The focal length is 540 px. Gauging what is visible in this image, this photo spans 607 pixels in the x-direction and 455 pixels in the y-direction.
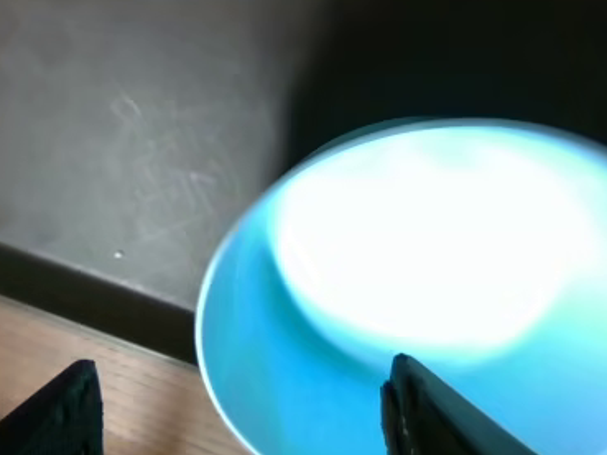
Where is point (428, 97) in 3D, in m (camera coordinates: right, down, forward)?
(0.037, -0.039, 0.164)

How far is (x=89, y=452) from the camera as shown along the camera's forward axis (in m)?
0.089

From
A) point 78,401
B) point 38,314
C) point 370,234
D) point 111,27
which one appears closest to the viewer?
point 78,401

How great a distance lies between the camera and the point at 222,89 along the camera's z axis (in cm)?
16.3

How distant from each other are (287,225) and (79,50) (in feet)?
0.283

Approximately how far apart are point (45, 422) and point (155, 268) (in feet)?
0.398

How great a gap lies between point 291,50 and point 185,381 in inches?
5.22

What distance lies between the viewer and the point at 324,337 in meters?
0.192

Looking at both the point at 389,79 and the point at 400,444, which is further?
the point at 389,79

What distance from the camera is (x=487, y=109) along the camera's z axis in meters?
0.165

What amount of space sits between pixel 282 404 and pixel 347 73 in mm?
105

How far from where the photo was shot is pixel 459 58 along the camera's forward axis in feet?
0.523

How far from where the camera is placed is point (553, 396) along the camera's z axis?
17.2 centimetres

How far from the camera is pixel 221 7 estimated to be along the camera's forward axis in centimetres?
15.3

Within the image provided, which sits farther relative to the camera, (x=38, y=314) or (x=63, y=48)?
(x=38, y=314)

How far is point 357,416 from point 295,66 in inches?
4.58

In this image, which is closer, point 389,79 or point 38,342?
point 389,79

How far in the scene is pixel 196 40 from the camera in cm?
15.6

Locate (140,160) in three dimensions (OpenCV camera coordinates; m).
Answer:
(-0.054, -0.022, 0.172)

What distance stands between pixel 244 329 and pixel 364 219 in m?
0.052

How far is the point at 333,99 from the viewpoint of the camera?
0.164 metres

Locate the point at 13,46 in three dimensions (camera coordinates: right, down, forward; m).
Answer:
(-0.092, -0.057, 0.157)

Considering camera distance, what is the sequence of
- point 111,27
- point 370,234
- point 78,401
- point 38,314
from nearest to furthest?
point 78,401 < point 111,27 < point 370,234 < point 38,314
